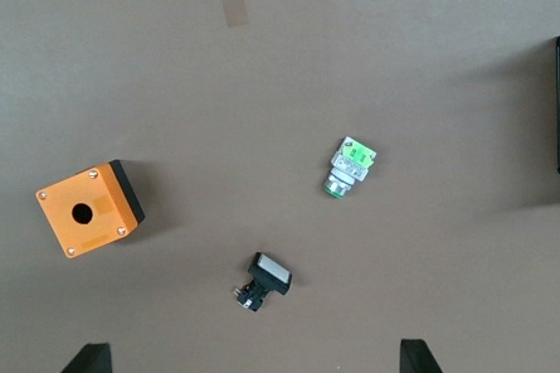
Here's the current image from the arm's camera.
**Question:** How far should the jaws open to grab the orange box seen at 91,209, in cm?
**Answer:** 8.8 cm.

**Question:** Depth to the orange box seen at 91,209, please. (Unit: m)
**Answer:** 0.500 m.

